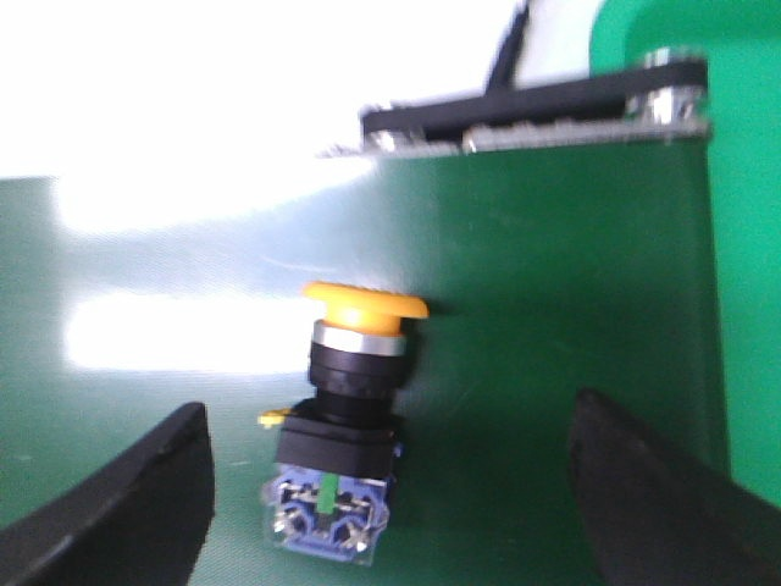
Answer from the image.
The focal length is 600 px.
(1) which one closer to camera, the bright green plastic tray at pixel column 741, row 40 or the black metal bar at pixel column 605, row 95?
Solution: The black metal bar
